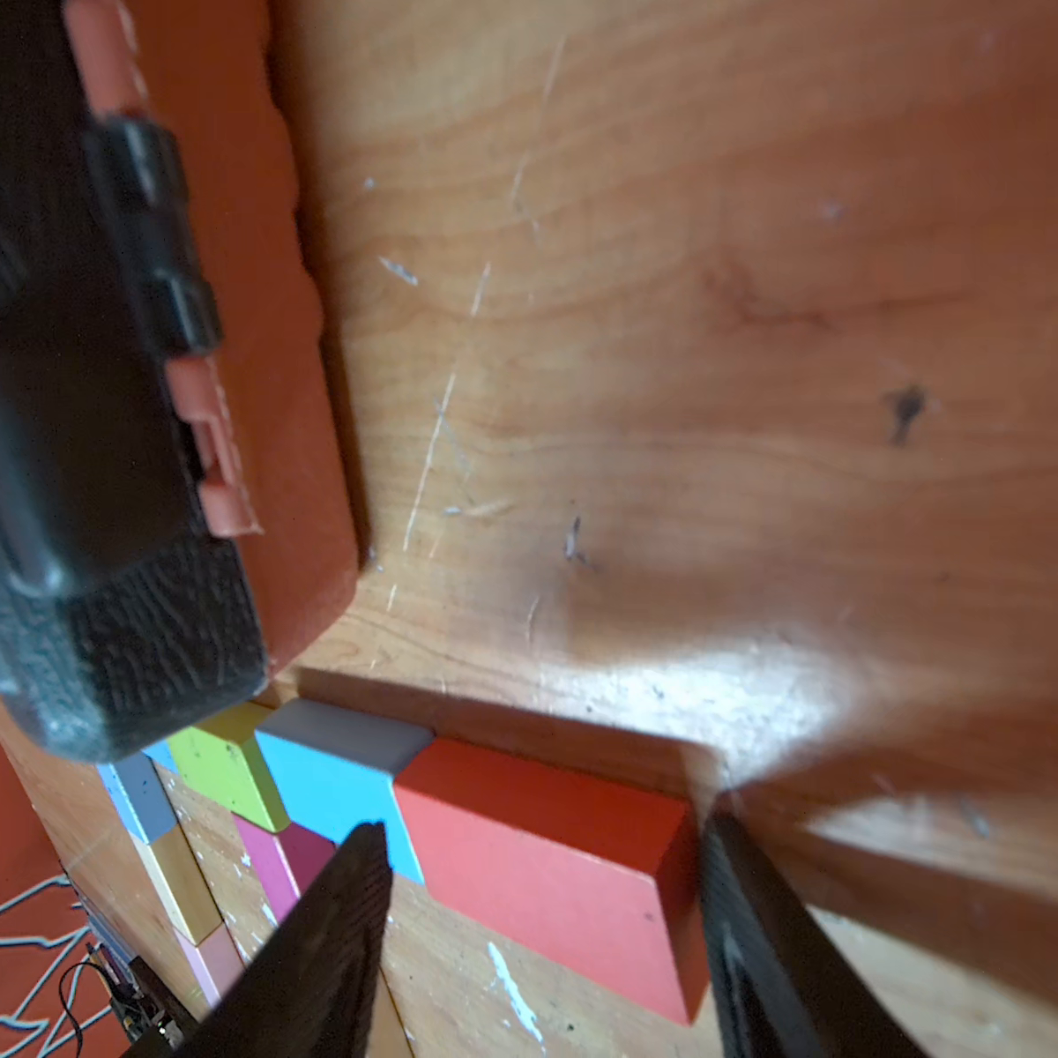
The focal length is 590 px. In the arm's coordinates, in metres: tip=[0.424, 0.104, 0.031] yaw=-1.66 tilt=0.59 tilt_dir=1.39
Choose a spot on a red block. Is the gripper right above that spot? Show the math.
Red block: pixel (557, 853)
Where the gripper would land: (563, 840)
Error right in the picture ≈ -0.001 m
Error up in the picture ≈ -0.002 m
Picture right, in the arm's axes = (cos(yaw), sin(yaw)) = (cos(-1.66), sin(-1.66)) = (-0.089, -0.996)
Picture up, in the arm's axes = (-sin(yaw), cos(yaw)) = (0.996, -0.089)
Move = error right · picture right + error up · picture up = -0.001 · (-0.089, -0.996) + (-0.002) · (0.996, -0.089) = (-0.002, 0.001) m
Target = tip + move = (0.424, 0.104) + (-0.002, 0.001) = (0.422, 0.105) m
Length of the move = √((-0.002)² + 0.001²) = 0.002 m
Lined up (within 0.02 m)? 0.002 < 0.02, so yes
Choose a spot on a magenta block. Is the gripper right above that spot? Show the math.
Magenta block: pixel (293, 853)
Where the gripper would land: (563, 840)
Error right in the picture ≈ -0.098 m
Error up in the picture ≈ -0.074 m
Picture right, in the arm's axes = (cos(yaw), sin(yaw)) = (cos(-1.66), sin(-1.66)) = (-0.089, -0.996)
Picture up, in the arm's axes = (-sin(yaw), cos(yaw)) = (0.996, -0.089)
Move = error right · picture right + error up · picture up = -0.098 · (-0.089, -0.996) + (-0.074) · (0.996, -0.089) = (-0.065, 0.104) m
Target = tip + move = (0.424, 0.104) + (-0.065, 0.104) = (0.359, 0.208) m
Length of the move = √((-0.065)² + 0.104²) = 0.123 m
Lined up (within 0.02 m)? 0.123 ≥ 0.02, so no
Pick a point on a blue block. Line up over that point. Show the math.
Blue block: pixel (333, 755)
Where the gripper would land: (563, 840)
Error right in the picture ≈ -0.061 m
Error up in the picture ≈ -0.015 m (measured in the arm's xy plane; from this camera angle, the point appears above the landing spot)
Picture right, in the arm's axes = (cos(yaw), sin(yaw)) = (cos(-1.66), sin(-1.66)) = (-0.089, -0.996)
Picture up, in the arm's axes = (-sin(yaw), cos(yaw)) = (0.996, -0.089)
Move = error right · picture right + error up · picture up = -0.061 · (-0.089, -0.996) + (-0.015) · (0.996, -0.089) = (-0.010, 0.062) m
Target = tip + move = (0.424, 0.104) + (-0.010, 0.062) = (0.414, 0.166) m
Length of the move = √((-0.010)² + 0.062²) = 0.063 m
Lined up before the move (within 0.02 m)? 0.063 ≥ 0.02, so no
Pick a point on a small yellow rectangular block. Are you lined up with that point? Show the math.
Small yellow rectangular block: pixel (169, 861)
Where the gripper would land: (563, 840)
Error right in the picture ≈ -0.237 m
Error up in the picture ≈ -0.183 m
Picture right, in the arm's axes = (cos(yaw), sin(yaw)) = (cos(-1.66), sin(-1.66)) = (-0.089, -0.996)
Picture up, in the arm's axes = (-sin(yaw), cos(yaw)) = (0.996, -0.089)
Move = error right · picture right + error up · picture up = -0.237 · (-0.089, -0.996) + (-0.183) · (0.996, -0.089) = (-0.161, 0.252) m
Target = tip + move = (0.424, 0.104) + (-0.161, 0.252) = (0.263, 0.356) m
Length of the move = √((-0.161)² + 0.252²) = 0.299 m
Lined up (within 0.02 m)? 0.299 ≥ 0.02, so no
